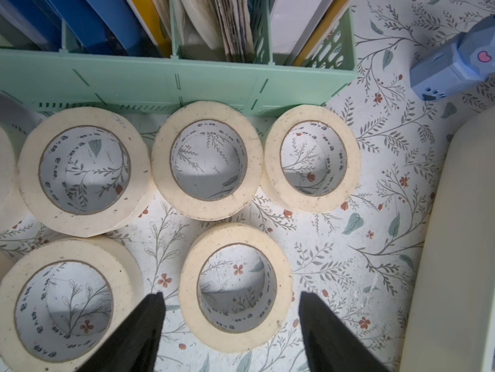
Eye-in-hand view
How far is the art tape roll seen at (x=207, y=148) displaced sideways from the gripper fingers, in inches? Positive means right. -1.0
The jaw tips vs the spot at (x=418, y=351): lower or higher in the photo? higher
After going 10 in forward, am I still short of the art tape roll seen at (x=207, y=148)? no
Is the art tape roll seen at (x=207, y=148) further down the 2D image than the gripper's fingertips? no
